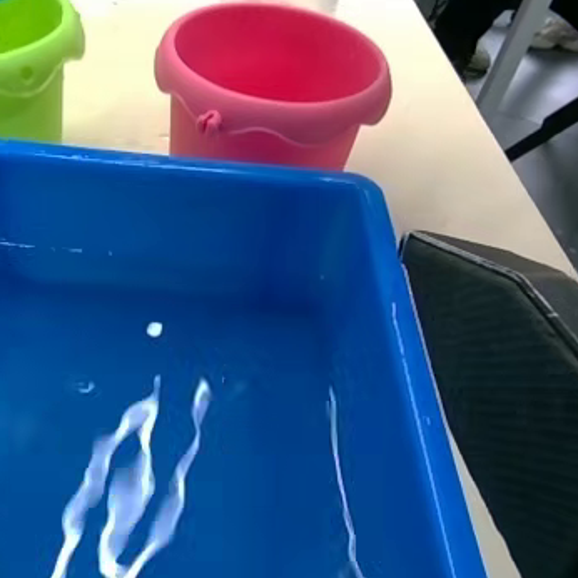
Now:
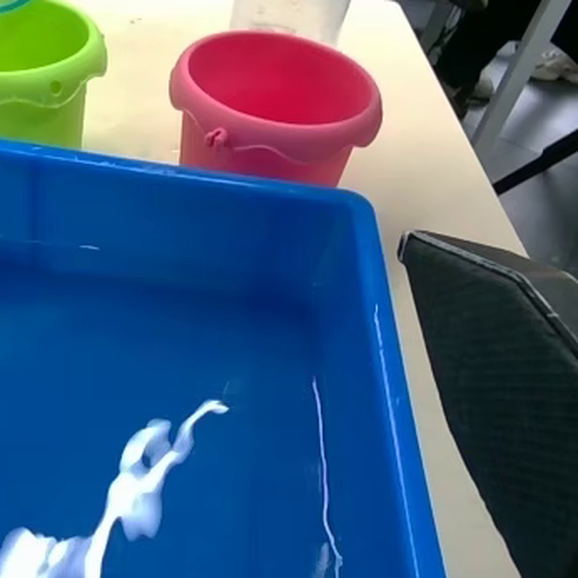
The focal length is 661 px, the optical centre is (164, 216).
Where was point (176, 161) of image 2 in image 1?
[165, 149]
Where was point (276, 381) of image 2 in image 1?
[285, 392]
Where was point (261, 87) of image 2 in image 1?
[254, 65]
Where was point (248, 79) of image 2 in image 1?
[239, 56]
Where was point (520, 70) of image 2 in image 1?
[518, 40]
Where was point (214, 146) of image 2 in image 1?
[207, 130]
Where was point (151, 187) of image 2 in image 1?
[136, 181]
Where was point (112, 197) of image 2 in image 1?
[93, 194]
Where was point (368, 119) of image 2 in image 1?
[376, 93]
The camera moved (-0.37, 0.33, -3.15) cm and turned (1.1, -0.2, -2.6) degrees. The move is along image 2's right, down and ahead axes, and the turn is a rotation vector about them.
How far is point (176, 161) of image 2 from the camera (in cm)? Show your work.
Same point in image 1: (165, 149)
Lens distortion: small
Corrected for the turn = (165, 149) rotated by (-1.1, 0.2, 2.6) degrees = (170, 162)
Disparity in x = 170 − 176 = -6 px, too small to triangulate
Depth ≈ 42.0 cm
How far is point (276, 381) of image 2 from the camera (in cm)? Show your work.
Same point in image 1: (285, 392)
Lens distortion: small
Corrected for the turn = (285, 392) rotated by (-1.1, 0.2, 2.6) degrees = (280, 411)
Disparity in y = 411 − 381 = 30 px
Pixels from centre = 411 − 216 = 195 px
Depth = (focal length × move down − pixels from centre × move ahead) / disparity = (661 × 0.33 − 195 × (-3.15)) / 30 = (218.13 − (-614.25)) / 30 = 832.38 / 30 = 27.7 cm
